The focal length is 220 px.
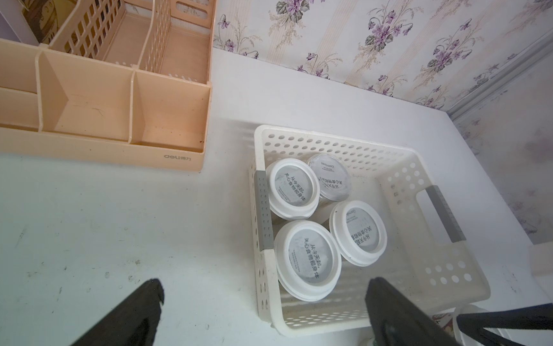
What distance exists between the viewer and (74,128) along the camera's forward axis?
23.0 centimetres

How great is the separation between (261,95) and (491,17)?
1.916ft

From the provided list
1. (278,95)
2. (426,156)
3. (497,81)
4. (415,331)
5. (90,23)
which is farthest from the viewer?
(497,81)

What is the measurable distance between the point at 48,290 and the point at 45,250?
0.120 ft

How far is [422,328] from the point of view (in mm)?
68

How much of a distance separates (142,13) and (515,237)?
0.912 meters

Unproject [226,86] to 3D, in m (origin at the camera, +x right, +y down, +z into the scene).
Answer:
(-0.096, -0.154, 0.400)

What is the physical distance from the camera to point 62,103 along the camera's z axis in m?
0.231

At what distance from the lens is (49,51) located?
0.640 feet

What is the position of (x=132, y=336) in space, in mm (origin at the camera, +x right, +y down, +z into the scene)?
(-52, 55, 76)

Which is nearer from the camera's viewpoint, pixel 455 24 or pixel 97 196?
pixel 97 196

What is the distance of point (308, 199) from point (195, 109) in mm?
180

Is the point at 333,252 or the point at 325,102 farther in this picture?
the point at 325,102

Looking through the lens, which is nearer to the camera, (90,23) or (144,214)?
(144,214)

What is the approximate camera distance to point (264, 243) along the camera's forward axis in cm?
20.2

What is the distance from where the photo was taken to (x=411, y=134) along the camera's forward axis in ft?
1.861

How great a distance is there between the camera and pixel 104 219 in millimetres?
231

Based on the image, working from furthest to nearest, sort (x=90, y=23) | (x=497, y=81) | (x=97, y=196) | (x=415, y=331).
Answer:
1. (x=497, y=81)
2. (x=90, y=23)
3. (x=97, y=196)
4. (x=415, y=331)

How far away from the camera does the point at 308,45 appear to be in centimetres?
50.8

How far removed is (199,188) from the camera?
0.288 meters

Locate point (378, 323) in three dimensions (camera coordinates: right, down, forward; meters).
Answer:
(0.041, 0.057, 0.091)

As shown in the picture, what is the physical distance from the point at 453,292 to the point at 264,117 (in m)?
0.371

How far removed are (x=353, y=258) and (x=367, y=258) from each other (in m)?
0.016
